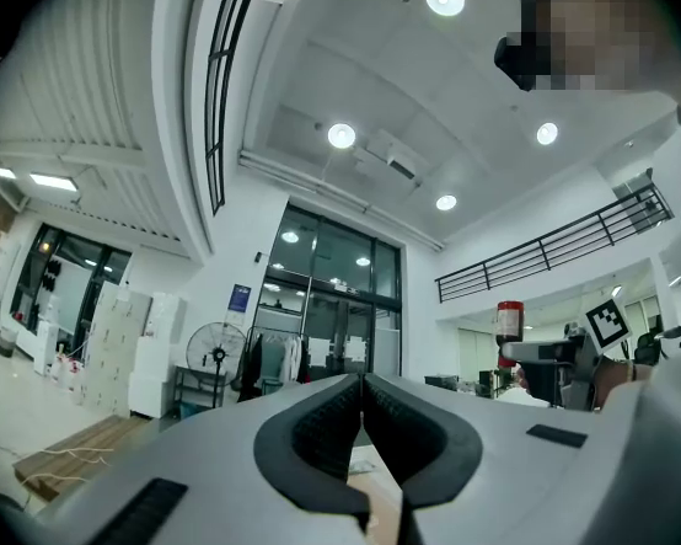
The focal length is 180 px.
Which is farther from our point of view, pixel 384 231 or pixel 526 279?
pixel 384 231

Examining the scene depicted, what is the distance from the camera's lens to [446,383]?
11.715ft

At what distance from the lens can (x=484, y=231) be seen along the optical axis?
4.85 metres

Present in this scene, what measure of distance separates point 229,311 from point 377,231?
4.23m

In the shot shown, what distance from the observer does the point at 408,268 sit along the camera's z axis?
5364 mm

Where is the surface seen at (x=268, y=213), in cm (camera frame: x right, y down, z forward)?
(-159.5, -130.9, 396.1)

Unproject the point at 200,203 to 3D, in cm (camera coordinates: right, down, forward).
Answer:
(-174.0, -86.8, 200.3)

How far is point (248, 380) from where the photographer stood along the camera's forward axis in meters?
2.58

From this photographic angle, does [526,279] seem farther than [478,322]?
No

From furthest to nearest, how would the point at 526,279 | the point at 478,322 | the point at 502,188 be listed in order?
the point at 478,322 > the point at 502,188 > the point at 526,279

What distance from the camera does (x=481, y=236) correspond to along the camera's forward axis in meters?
4.91

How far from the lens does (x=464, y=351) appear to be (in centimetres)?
559.1

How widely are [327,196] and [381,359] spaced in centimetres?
441.1

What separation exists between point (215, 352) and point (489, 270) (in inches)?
246.21

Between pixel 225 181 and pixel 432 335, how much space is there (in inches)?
256.83

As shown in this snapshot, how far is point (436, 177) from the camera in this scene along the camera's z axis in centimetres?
462.4

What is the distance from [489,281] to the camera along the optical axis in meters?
4.16

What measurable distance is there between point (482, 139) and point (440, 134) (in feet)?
3.59

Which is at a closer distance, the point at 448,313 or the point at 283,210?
the point at 283,210

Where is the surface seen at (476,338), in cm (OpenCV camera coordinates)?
(560.4, 272.3, 623.3)

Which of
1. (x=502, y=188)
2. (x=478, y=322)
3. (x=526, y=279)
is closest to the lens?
(x=526, y=279)

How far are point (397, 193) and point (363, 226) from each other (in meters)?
1.60

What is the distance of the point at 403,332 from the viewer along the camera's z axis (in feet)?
15.52
